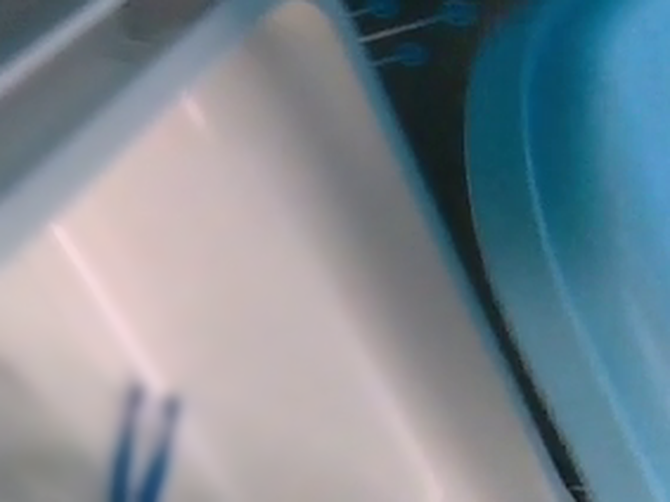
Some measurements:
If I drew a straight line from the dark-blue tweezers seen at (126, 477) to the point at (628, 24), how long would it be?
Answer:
Approx. 346 mm.
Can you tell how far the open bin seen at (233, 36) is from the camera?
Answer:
Approx. 257 mm.
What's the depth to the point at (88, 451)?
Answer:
Approx. 419 mm.
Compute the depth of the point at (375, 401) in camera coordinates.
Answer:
Approx. 410 mm.
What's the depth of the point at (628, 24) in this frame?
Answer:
Approx. 151 mm.
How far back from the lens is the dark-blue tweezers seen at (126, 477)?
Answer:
Approx. 433 mm.
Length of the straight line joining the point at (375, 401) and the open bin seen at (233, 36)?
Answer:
Approx. 202 mm.
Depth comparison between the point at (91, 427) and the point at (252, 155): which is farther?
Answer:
The point at (91, 427).
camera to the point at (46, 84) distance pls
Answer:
Approx. 214 mm.
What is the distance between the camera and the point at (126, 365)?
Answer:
Approx. 440 mm.
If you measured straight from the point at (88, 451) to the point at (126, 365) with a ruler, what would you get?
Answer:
Approx. 42 mm.
